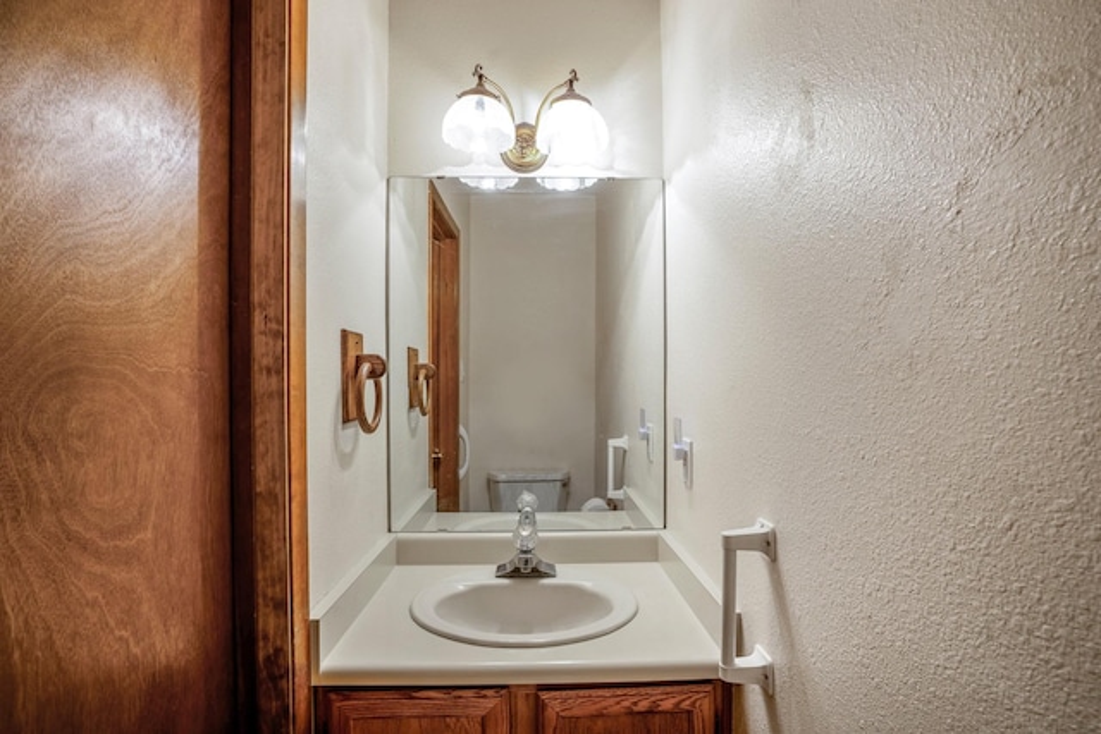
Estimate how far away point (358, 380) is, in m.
1.188
